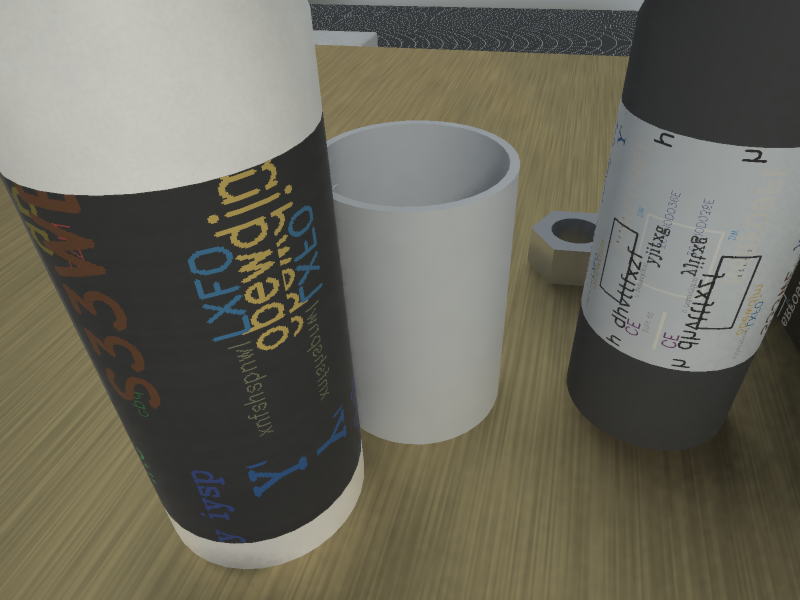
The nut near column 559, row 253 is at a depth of 281 mm.
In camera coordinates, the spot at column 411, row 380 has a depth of 196 mm.
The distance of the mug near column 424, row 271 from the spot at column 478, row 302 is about 25 mm.
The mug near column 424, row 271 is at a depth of 168 mm.
